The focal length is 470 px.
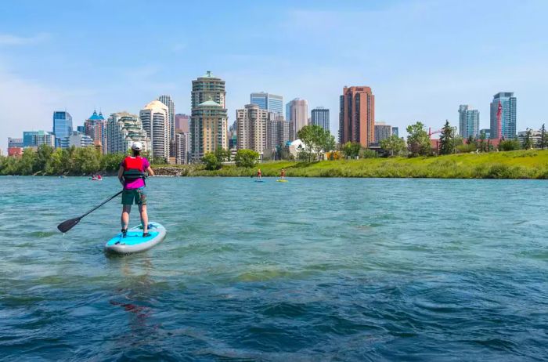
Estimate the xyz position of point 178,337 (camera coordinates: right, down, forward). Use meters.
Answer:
(-1.33, 2.18, 6.49)

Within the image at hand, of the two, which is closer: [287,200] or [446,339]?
[446,339]

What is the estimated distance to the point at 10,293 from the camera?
890 cm

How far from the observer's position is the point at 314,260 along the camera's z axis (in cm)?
1217

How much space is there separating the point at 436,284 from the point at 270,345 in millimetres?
4639

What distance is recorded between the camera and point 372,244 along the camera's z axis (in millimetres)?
14820

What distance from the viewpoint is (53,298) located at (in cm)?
854

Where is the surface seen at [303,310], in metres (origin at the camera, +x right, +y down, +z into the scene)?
(0.48, 2.14, 7.68)

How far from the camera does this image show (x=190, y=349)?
6.08 metres

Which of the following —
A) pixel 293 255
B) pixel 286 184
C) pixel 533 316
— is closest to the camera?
pixel 533 316

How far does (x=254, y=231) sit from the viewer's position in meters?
18.2

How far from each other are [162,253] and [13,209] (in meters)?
20.7

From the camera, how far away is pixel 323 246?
1455cm

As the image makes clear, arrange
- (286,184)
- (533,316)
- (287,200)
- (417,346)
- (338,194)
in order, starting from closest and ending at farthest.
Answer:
(417,346), (533,316), (287,200), (338,194), (286,184)

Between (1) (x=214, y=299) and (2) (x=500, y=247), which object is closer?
(1) (x=214, y=299)

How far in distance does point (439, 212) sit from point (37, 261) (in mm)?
20837

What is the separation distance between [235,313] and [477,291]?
187 inches

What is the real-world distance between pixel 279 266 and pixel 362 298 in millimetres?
3352

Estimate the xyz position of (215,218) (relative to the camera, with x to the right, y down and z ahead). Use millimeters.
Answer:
(-2957, 1886, 23625)

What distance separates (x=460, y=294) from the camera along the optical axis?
873cm

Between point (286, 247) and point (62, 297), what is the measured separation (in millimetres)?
7207

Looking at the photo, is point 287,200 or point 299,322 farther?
point 287,200

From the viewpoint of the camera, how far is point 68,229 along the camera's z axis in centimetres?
1438
